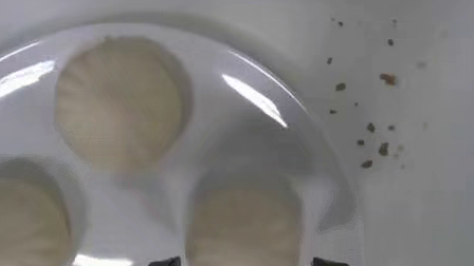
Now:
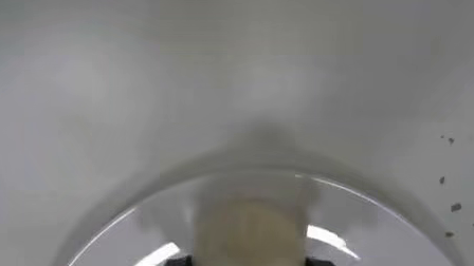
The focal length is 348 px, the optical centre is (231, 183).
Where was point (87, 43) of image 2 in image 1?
out of view
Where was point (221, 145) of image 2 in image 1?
[114, 11]
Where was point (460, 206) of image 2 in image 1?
[345, 86]
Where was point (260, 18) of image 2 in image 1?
out of view
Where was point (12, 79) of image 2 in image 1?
out of view
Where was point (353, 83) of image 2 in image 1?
out of view
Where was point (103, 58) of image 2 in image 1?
out of view
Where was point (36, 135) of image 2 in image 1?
out of view
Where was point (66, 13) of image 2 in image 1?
out of view
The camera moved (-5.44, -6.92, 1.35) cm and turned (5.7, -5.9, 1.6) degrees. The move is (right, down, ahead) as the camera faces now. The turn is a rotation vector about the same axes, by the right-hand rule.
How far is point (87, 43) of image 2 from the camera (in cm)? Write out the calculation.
In image 1: out of view, so can't triangulate
Depth ≈ 26.1 cm
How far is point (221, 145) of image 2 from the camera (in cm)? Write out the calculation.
In image 1: (114, 11)
Lens distortion: small
Without the rotation = (114, 11) rotated by (-5.7, 5.9, -1.6) degrees = (153, 59)
Shift in y = 59 - 145 = -86 px
Pixels from centre = 59 - 183 = -124 px
Depth = (focal length * move down - pixels from centre * move ahead) / shift = (348 * (-6.92) - (-124) * 1.35) / (-86) = (-2408.16 - (-167.4)) / (-86) = -2240.76 / (-86) = 26.1 cm
